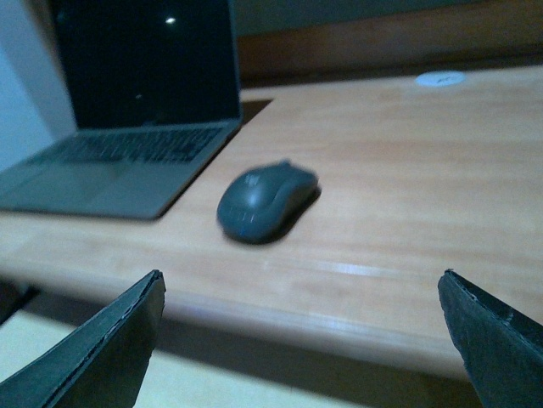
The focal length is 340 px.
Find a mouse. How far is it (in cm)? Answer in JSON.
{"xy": [264, 201], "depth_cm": 25.2}
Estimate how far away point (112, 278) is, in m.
0.250
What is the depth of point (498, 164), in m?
0.296
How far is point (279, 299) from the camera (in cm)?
21.1
